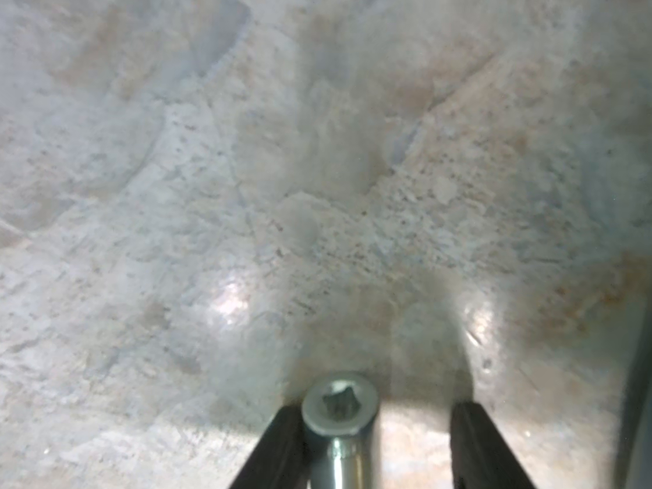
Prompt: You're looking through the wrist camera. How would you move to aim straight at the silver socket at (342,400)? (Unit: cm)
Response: 0.9 cm left, then 1.0 cm up

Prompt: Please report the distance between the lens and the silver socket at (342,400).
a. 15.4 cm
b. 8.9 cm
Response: b.

